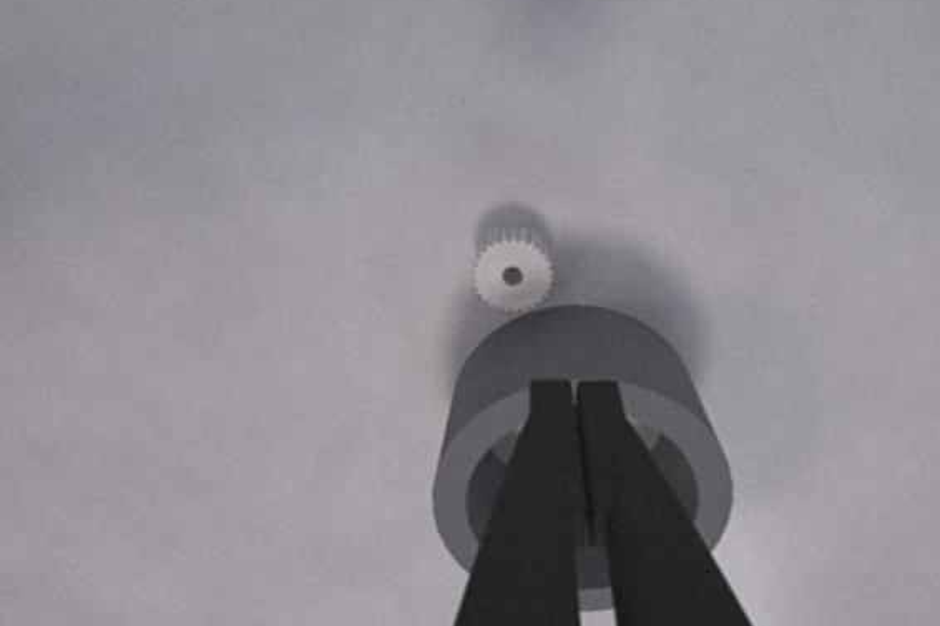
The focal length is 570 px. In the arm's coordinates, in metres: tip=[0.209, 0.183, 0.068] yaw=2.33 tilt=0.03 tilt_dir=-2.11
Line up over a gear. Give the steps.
Gear: at (512, 283)
Where the gripper would land: (555, 226)
Offset right in the picture ~ -0.014 m
Offset up in the picture ~ -0.017 m
Picture right, in the arm's axes = (cos(yaw), sin(yaw)) = (cos(2.33), sin(2.33)) = (-0.688, 0.725)
Picture up, in the arm's axes = (-sin(yaw), cos(yaw)) = (-0.725, -0.688)
Move = offset right * picture right + offset up * picture up = -0.014 * (-0.688, 0.725) + (-0.017) * (-0.725, -0.688) = (0.022, 0.002) m
New position = tip + move = (0.209, 0.183) + (0.022, 0.002) = (0.231, 0.185) m
Length of the move = sqrt(0.022**2 + 0.002**2) = 0.022 m
Lined up before the move (within 0.02 m)? 0.022 >= 0.02, so no
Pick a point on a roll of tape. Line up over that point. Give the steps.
Roll of tape: at (575, 357)
Where the gripper would land: (555, 226)
Offset right in the picture ~ 0.006 m
Offset up in the picture ~ -0.031 m
Picture right, in the arm's axes = (cos(yaw), sin(yaw)) = (cos(2.33), sin(2.33)) = (-0.688, 0.725)
Picture up, in the arm's axes = (-sin(yaw), cos(yaw)) = (-0.725, -0.688)
Move = offset right * picture right + offset up * picture up = 0.006 * (-0.688, 0.725) + (-0.031) * (-0.725, -0.688) = (0.018, 0.026) m
New position = tip + move = (0.209, 0.183) + (0.018, 0.026) = (0.227, 0.209) m
Length of the move = sqrt(0.018**2 + 0.026**2) = 0.032 m
Lined up before the move (within 0.02 m)? 0.032 >= 0.02, so no
